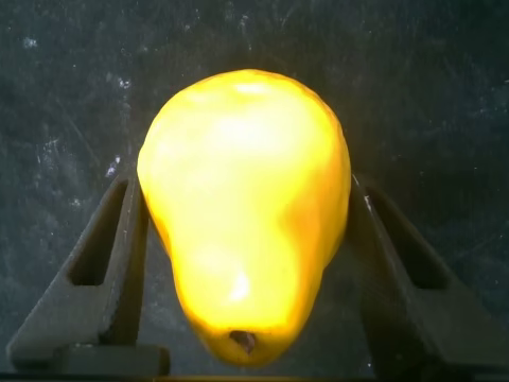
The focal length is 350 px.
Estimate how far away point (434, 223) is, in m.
0.140
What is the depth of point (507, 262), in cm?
14.1
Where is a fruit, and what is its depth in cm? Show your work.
Pixel: (245, 162)
Edges: (213, 77), (299, 331)
Apparent span = sqrt((299 - 213)^2 + (331 - 77)^2) = 268 px
True span: about 7.7 cm
Depth = focal length * true span / apparent span = 350 * 7.7 / 268 = 10.1 cm
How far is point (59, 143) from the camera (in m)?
0.148
